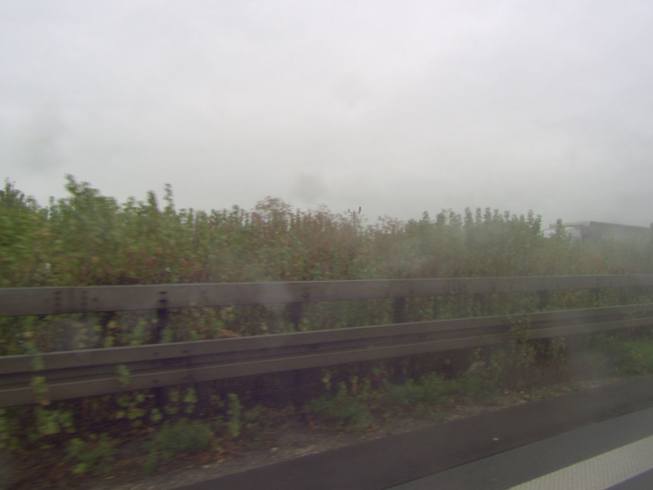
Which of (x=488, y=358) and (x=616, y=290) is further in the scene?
(x=616, y=290)

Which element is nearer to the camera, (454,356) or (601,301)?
(454,356)

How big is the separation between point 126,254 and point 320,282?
1794 mm

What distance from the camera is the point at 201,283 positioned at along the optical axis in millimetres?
4274

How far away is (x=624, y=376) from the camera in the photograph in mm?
6697

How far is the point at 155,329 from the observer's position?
355 centimetres

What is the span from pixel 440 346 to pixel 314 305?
1515 mm

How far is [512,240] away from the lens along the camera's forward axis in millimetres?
6563

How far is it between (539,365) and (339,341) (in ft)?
10.0

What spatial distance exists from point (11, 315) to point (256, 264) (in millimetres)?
2078

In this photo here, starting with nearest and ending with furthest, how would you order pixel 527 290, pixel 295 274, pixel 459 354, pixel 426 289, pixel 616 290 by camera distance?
pixel 295 274
pixel 426 289
pixel 459 354
pixel 527 290
pixel 616 290

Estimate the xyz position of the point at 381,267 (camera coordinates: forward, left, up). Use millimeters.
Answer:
(5473, -592, -235)

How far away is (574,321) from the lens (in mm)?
6801

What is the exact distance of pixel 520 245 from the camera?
656cm

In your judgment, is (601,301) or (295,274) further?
(601,301)

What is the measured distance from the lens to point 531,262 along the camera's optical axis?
6903 mm

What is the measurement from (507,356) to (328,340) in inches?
97.7

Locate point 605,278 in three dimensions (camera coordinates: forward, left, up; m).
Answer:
(8.14, -4.33, -0.51)

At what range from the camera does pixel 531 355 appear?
5.75 m

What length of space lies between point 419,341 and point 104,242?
10.5 feet

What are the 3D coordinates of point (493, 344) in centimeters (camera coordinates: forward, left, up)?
(566, -184, -107)

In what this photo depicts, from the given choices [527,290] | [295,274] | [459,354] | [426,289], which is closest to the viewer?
[295,274]

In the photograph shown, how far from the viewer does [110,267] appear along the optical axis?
3.74 metres
